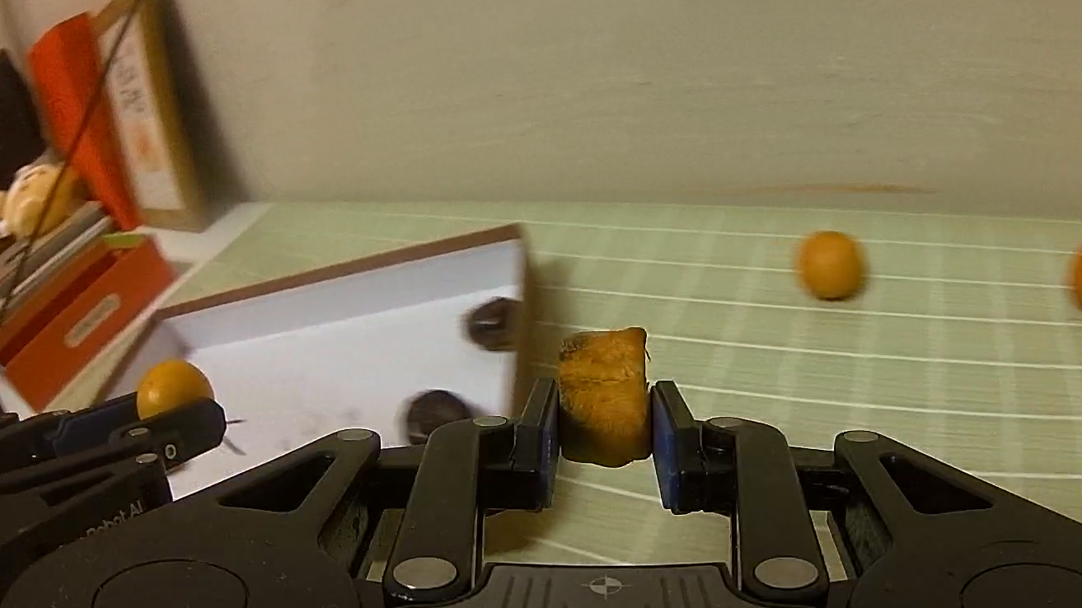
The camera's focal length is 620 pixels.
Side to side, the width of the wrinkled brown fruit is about 0.017 meters.
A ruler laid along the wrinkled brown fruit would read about 0.027 meters.
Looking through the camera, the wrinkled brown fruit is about 0.116 meters away.
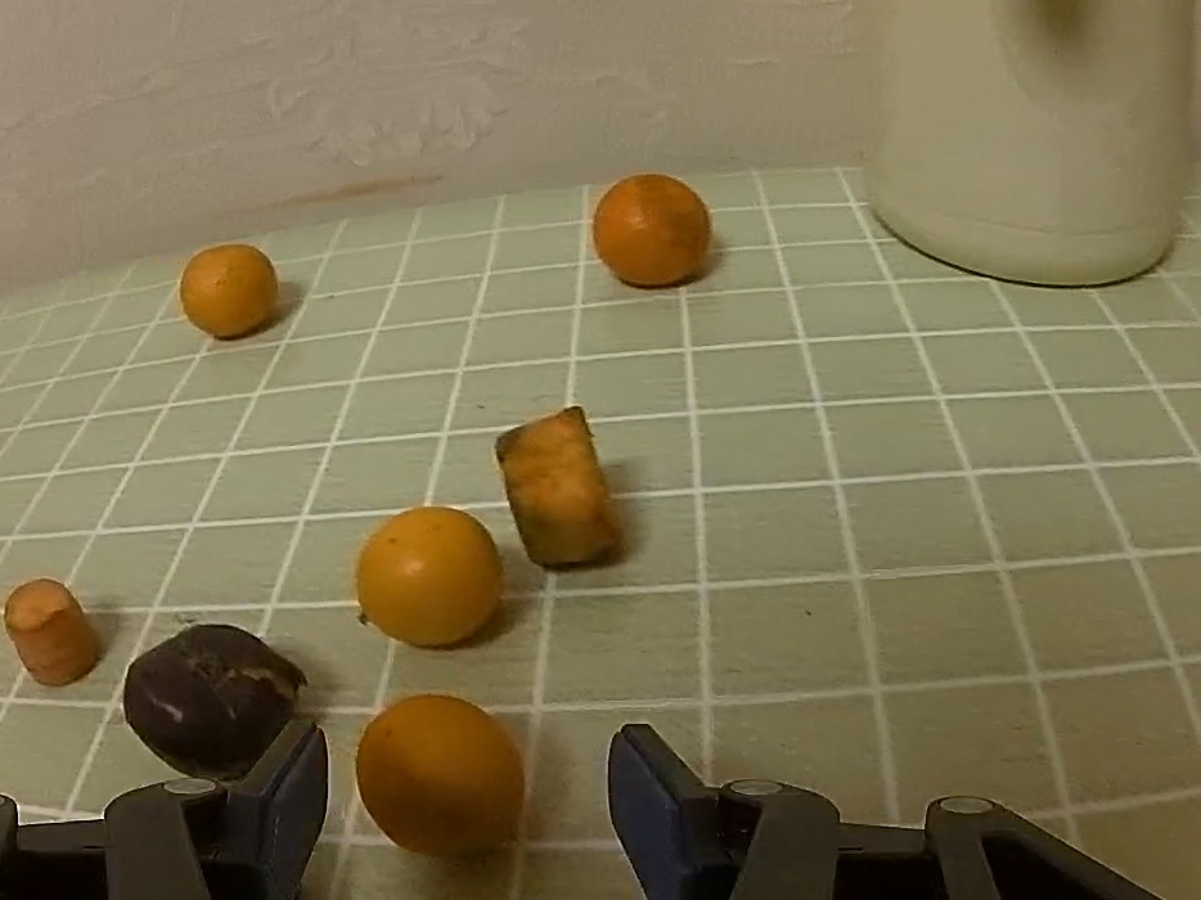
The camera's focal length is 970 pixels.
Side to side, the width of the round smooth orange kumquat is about 0.033 meters.
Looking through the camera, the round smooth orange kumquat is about 0.179 meters away.
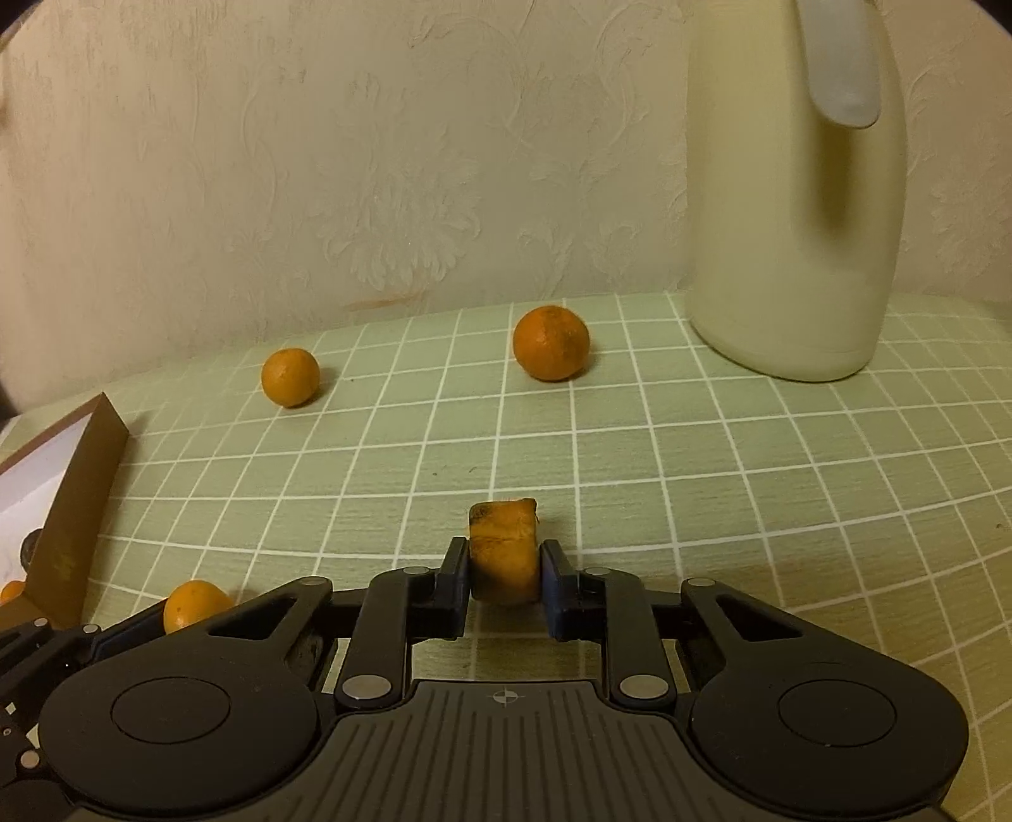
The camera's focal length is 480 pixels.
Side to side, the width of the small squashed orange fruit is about 0.019 meters.
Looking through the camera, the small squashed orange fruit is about 0.125 meters away.
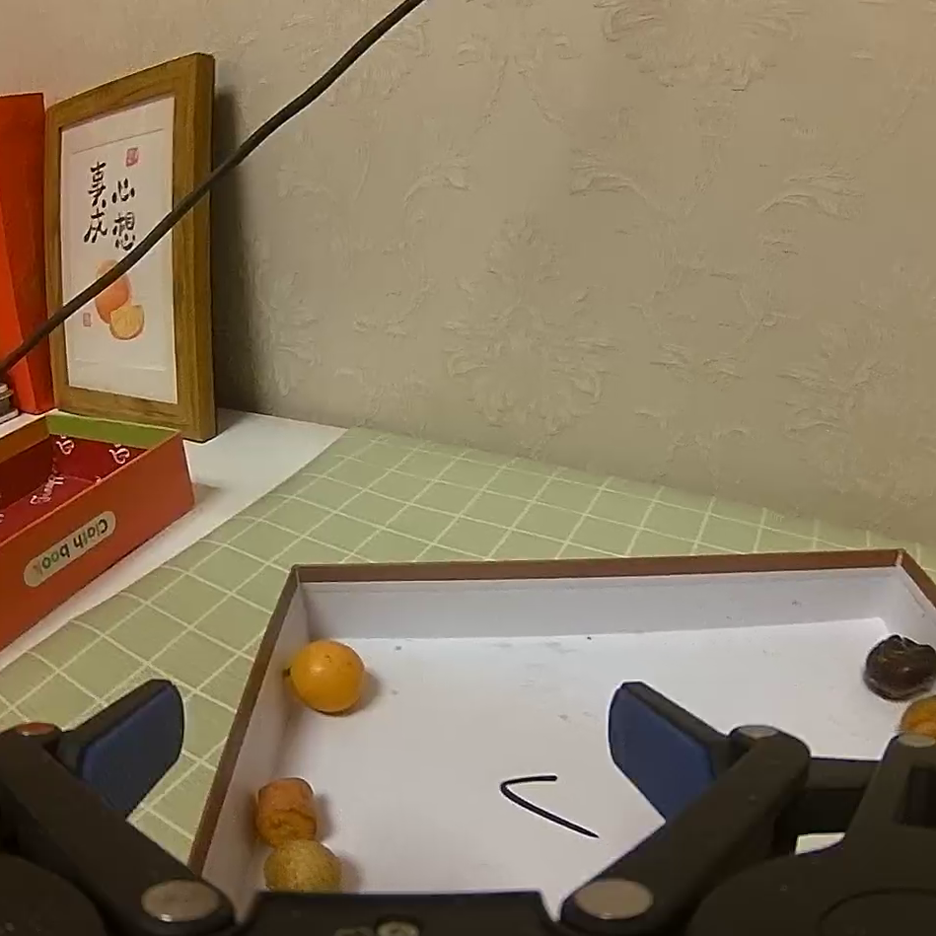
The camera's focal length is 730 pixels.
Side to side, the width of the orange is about 0.037 meters.
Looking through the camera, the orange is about 0.319 meters away.
